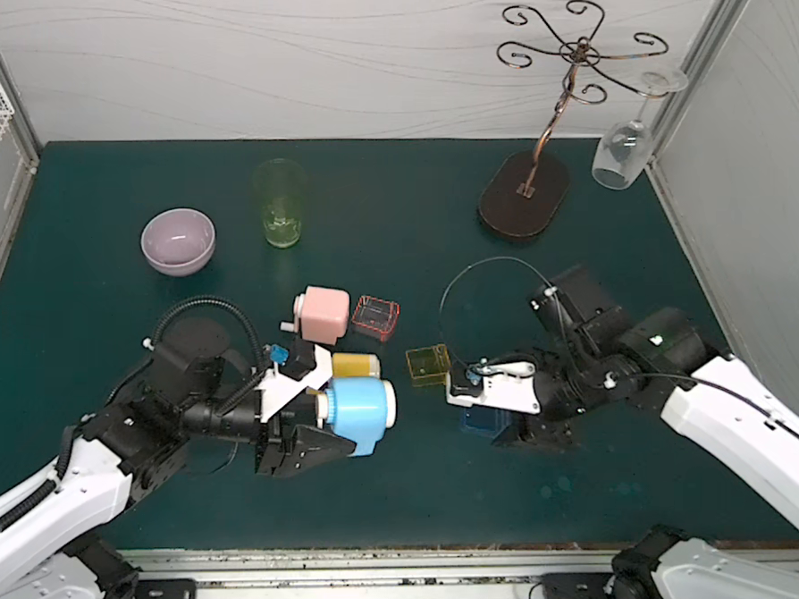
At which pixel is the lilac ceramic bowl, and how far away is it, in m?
(180, 240), 1.047 m
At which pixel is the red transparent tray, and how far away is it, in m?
(378, 322), 0.995 m
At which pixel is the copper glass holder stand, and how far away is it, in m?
(528, 190), 1.144 m
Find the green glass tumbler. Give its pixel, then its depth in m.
(279, 181), 1.009 m
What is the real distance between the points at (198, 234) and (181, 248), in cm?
3.7
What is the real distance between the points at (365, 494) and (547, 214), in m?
0.553
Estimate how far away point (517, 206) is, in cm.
113.0
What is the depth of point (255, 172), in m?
1.009
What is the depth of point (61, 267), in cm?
105.8
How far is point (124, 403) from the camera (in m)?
0.644
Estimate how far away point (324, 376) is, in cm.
63.6
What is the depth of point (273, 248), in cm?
111.1
